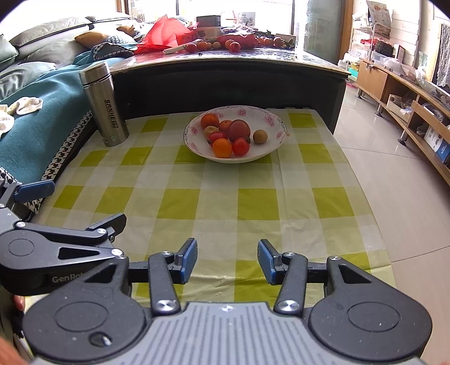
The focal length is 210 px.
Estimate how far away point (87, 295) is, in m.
0.051
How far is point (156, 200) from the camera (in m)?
0.296
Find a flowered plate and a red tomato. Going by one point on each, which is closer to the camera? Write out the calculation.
Flowered plate: pixel (258, 118), depth ≈ 39.6 cm
Red tomato: pixel (214, 136), depth ≈ 34.5 cm
Compare the depths: 34.5 < 39.6
Closer to the camera: red tomato
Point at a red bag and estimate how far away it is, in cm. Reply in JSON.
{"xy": [164, 34], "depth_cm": 54.2}
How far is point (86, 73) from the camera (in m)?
0.275
